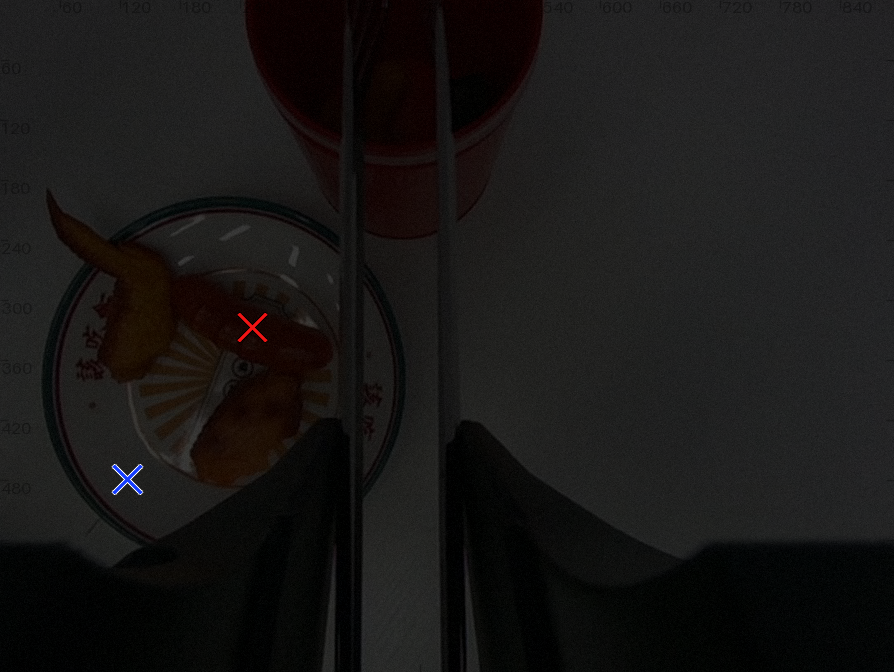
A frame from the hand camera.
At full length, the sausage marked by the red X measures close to 0.09 meters.
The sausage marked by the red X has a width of 0.03 meters.
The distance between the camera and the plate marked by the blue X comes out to 0.36 meters.
